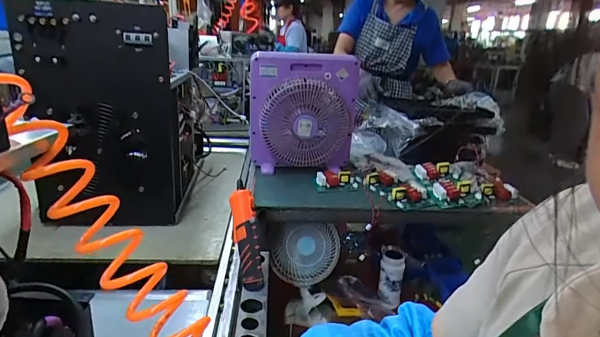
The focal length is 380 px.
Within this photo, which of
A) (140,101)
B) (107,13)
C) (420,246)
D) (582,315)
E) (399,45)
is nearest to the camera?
(582,315)

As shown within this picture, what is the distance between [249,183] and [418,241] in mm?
720

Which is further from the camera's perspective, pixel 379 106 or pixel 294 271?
pixel 379 106

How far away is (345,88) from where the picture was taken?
1.093m

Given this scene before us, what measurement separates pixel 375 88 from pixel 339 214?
835 mm

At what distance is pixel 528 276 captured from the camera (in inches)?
9.40

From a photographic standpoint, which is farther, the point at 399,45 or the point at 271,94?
the point at 399,45

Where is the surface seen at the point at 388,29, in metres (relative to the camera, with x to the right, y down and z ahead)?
(0.387, -0.609, 1.644)

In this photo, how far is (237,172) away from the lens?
126.3cm

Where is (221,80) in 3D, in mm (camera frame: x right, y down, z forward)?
(-317, -355, 1517)

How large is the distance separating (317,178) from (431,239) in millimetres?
636

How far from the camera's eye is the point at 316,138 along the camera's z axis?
1.081 m

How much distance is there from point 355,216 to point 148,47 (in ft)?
2.040

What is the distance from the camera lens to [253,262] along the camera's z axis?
0.716 metres

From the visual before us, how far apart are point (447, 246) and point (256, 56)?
99.7cm

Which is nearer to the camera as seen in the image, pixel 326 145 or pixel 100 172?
pixel 100 172

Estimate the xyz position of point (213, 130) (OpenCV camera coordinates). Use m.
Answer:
(-0.365, -0.161, 1.598)

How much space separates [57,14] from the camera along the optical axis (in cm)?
67.0

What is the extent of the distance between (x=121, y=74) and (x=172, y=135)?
0.522 feet

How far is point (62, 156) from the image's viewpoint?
0.797m

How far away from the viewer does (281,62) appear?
102.9cm

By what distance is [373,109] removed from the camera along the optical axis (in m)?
1.516

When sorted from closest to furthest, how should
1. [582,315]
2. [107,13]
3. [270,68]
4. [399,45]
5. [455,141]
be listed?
1. [582,315]
2. [107,13]
3. [270,68]
4. [455,141]
5. [399,45]
